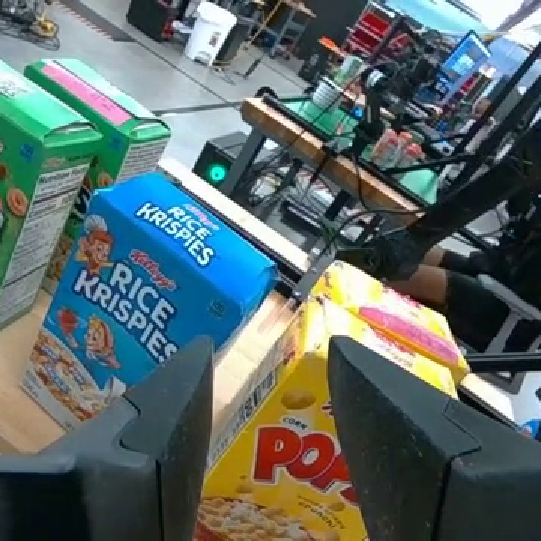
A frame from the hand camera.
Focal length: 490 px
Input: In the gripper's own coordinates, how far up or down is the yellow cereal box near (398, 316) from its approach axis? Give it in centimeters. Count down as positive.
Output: 3.8
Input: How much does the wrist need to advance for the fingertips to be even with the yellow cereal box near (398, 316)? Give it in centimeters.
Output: 10.5
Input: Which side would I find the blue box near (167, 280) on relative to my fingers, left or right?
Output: left
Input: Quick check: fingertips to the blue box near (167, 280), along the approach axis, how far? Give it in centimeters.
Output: 7.9
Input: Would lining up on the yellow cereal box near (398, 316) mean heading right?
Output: yep
